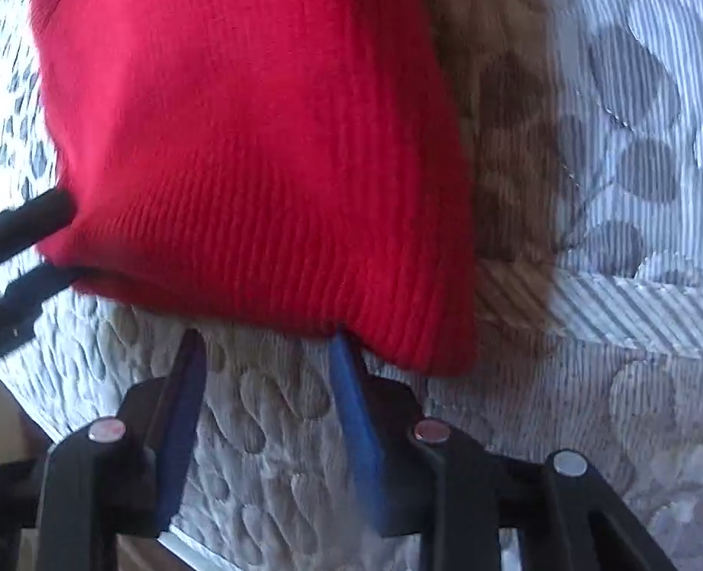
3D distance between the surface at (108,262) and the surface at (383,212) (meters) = 0.115
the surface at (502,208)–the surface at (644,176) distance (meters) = 0.041
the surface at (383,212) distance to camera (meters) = 0.113
